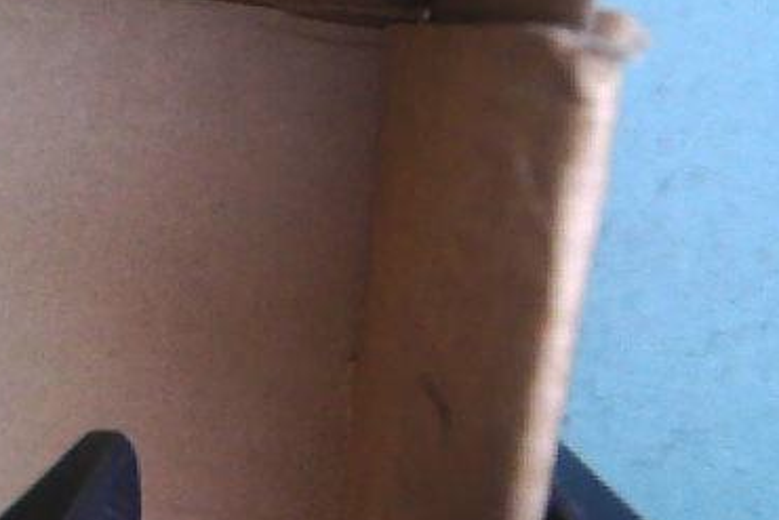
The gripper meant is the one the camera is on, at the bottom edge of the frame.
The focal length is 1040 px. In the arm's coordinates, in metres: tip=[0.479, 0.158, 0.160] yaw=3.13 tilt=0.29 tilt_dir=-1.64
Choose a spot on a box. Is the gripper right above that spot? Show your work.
Box: pixel (68, 116)
Spot straight below the gripper: (310, 381)
Offset right in the picture ≈ -0.044 m
Offset up in the picture ≈ 0.047 m
Picture right, in the arm's axes = (cos(yaw), sin(yaw)) = (cos(3.13), sin(3.13)) = (-1.000, 0.012)
Picture up, in the arm's axes = (-sin(yaw), cos(yaw)) = (-0.012, -1.000)
Move = offset right × picture right + offset up × picture up = -0.044 × (-1.000, 0.012) + 0.047 × (-0.012, -1.000) = (0.043, -0.048) m
New position = tip + move = (0.479, 0.158) + (0.043, -0.048) = (0.522, 0.110) m
Distance to move = √(0.043² + (-0.048)²) = 0.064 m
Lined up (within 0.02 m)? 0.064 ≥ 0.02, so no
